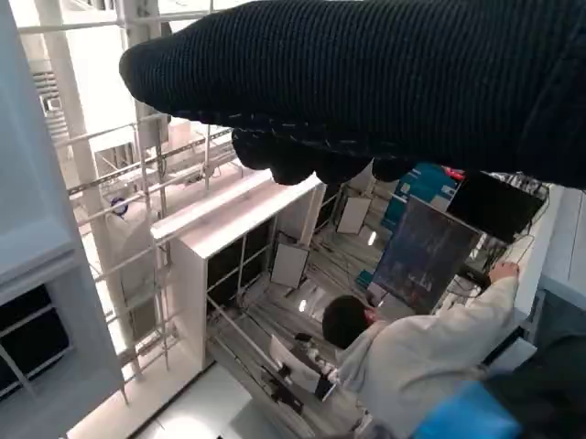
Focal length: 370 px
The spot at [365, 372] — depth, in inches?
about 43.0 in
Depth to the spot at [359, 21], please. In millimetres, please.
about 60 mm
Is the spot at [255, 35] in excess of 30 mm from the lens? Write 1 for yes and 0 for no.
1
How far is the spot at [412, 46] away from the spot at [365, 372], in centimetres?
about 116.1 cm
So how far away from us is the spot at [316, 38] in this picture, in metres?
about 0.063 m
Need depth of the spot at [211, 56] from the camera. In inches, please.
about 2.9 in
